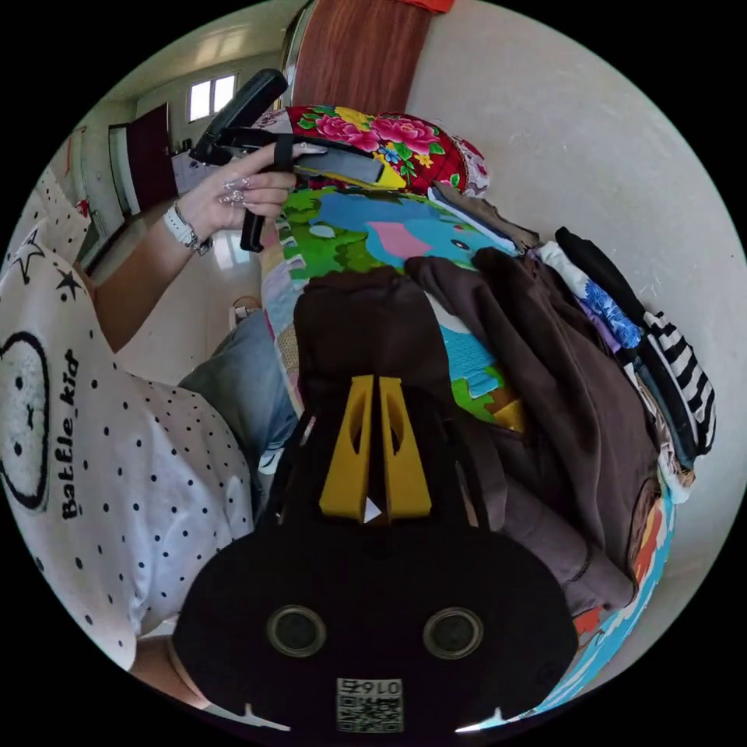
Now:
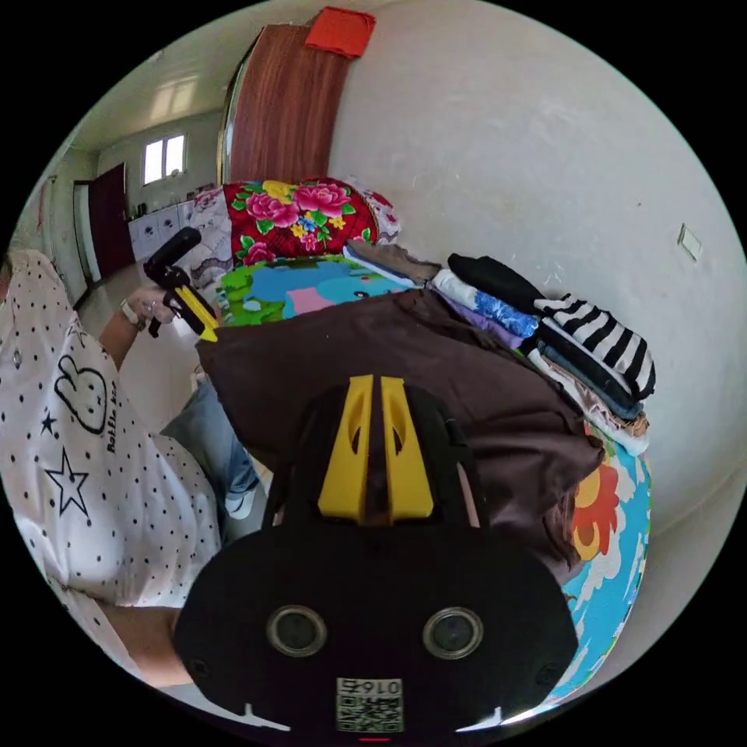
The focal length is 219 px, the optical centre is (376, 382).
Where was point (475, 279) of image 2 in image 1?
[585, 264]
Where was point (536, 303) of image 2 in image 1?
[646, 316]
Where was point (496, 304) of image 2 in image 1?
[608, 301]
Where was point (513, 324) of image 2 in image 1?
[622, 329]
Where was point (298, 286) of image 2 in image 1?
[380, 219]
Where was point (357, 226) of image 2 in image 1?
[446, 169]
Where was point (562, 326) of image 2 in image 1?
[664, 351]
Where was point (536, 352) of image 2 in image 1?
[631, 366]
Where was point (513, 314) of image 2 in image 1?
[623, 319]
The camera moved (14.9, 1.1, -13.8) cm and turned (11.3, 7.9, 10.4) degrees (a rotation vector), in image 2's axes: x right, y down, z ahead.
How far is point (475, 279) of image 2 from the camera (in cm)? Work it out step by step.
Match in image 1: (585, 264)
Lens distortion: too large to triangulate
Depth ≈ 73.3 cm
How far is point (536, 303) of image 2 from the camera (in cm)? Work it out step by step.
Match in image 1: (646, 316)
Lens distortion: too large to triangulate
Depth ≈ 58.4 cm
